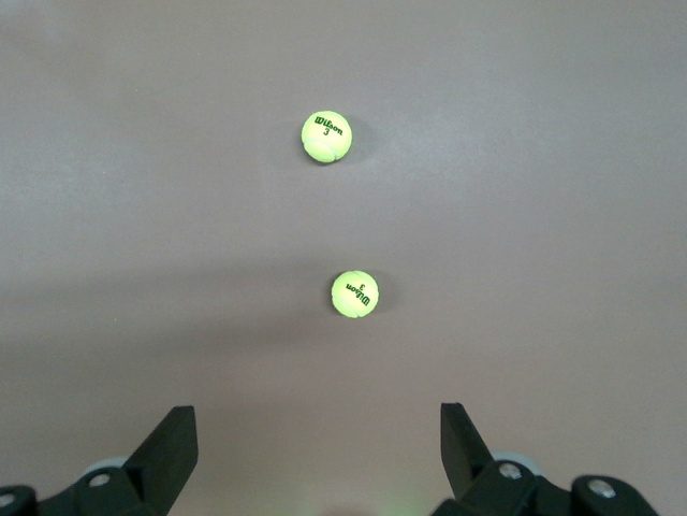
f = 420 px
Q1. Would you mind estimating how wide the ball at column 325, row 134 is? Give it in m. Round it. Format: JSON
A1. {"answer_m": 0.07}

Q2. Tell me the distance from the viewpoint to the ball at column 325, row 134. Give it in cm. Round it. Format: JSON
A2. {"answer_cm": 55}

